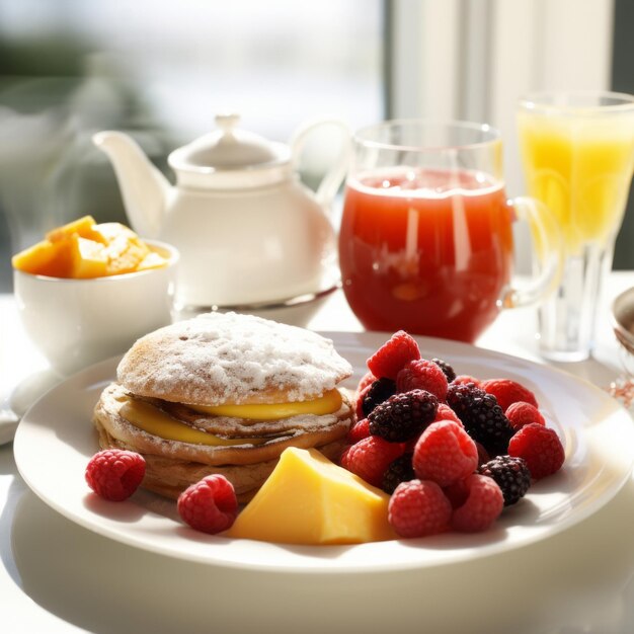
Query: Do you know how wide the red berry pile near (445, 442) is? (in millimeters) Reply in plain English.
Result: The physical width of the red berry pile near (445, 442) comes out to 86 mm.
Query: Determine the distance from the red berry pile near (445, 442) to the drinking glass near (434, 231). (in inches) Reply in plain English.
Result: A straight line from the red berry pile near (445, 442) to the drinking glass near (434, 231) would be 8.3 in long.
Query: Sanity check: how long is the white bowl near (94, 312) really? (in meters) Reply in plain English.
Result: The overall length of the white bowl near (94, 312) works out to 0.079 m.
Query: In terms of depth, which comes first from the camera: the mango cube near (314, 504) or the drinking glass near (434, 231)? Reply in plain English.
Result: Of the mango cube near (314, 504) and the drinking glass near (434, 231), the shallower in depth is the mango cube.
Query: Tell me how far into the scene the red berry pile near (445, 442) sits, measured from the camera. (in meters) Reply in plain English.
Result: Seen from the camera, the red berry pile near (445, 442) lies at a depth of 0.597 m.
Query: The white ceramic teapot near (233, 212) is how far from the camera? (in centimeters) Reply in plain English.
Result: In this image, the depth of the white ceramic teapot near (233, 212) is roughly 82.2 cm.
